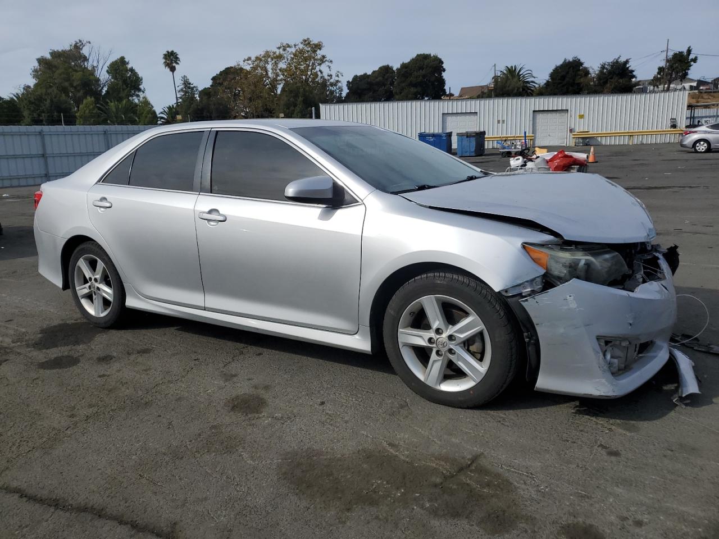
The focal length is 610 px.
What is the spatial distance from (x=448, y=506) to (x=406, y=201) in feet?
5.43

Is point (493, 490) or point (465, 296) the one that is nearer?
point (493, 490)

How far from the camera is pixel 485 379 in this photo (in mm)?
3170

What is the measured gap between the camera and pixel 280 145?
3.97m

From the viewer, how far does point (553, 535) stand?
2.31m

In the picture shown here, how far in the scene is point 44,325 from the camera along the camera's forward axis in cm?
512

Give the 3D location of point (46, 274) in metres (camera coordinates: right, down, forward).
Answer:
(-2.66, 0.04, 5.20)

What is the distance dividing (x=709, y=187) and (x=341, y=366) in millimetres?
12981

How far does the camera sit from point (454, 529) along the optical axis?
236cm

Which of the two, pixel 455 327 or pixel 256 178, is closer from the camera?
pixel 455 327

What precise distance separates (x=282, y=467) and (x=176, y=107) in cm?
7340

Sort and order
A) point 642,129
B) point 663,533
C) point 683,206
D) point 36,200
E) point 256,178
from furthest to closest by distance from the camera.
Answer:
point 642,129 → point 683,206 → point 36,200 → point 256,178 → point 663,533

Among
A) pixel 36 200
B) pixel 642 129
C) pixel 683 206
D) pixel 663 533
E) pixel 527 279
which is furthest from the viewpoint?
pixel 642 129

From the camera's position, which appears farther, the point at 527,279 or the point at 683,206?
the point at 683,206

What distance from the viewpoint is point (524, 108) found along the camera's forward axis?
136 feet

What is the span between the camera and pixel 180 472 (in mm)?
2846

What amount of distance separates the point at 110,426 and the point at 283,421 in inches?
37.1

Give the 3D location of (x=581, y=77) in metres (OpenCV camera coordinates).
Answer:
(26.13, -22.63, 72.12)

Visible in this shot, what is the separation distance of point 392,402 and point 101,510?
1.57m

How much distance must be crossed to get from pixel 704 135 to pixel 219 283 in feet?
92.2

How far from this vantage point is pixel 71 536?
2422mm

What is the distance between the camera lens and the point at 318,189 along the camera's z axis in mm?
3453

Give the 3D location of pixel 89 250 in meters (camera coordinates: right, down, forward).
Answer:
(-2.10, -0.15, 4.77)
